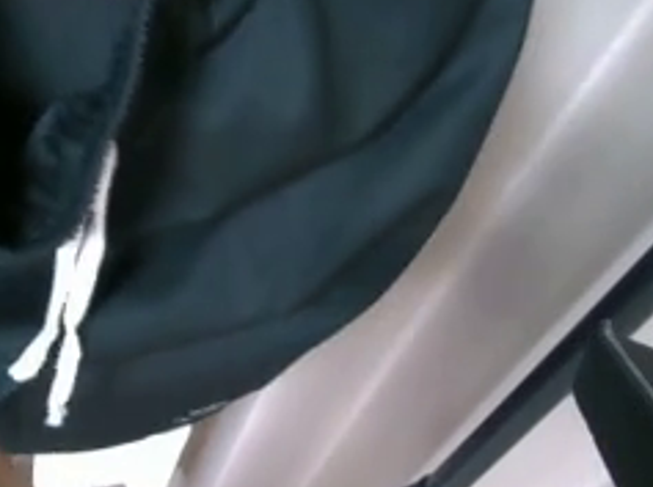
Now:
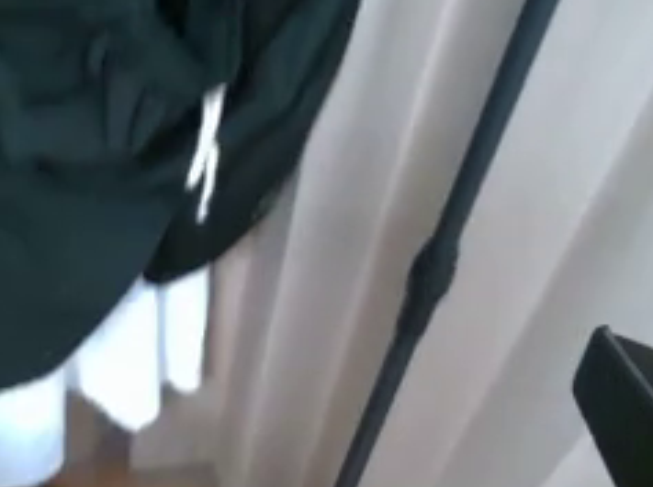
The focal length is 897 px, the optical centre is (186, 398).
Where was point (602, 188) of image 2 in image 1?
out of view
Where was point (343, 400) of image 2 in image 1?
out of view
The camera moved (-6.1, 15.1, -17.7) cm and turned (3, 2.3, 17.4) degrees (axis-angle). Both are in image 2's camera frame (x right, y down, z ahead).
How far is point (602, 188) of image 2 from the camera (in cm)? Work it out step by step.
In image 1: out of view, so can't triangulate
Depth ≈ 85.5 cm
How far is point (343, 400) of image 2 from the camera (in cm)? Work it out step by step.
In image 1: out of view, so can't triangulate
Depth ≈ 122.7 cm
